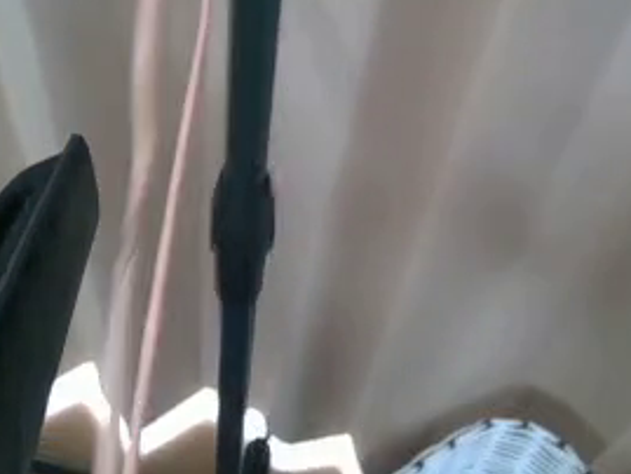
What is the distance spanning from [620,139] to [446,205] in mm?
153

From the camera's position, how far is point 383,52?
0.52 metres

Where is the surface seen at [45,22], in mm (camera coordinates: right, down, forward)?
(-203, -162, 561)

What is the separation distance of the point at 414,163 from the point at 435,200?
5.1cm

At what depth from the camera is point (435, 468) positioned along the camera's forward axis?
0.74 meters

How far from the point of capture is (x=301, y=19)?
51.1 cm

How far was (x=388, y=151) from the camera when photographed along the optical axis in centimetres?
60.7

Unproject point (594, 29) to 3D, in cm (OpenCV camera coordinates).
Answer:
(18.2, -13.6, 48.5)

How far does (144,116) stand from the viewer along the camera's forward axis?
2.079ft

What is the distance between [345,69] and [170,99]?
0.15 m

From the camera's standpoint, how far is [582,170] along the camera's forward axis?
1.951 feet

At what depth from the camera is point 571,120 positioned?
0.56 meters

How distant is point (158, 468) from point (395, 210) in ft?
1.90

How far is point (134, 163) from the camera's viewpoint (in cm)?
68.9

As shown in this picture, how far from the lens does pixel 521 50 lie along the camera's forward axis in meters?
0.51

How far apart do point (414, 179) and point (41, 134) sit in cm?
32.6

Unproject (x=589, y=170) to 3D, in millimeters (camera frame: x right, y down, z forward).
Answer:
(217, -53, 593)
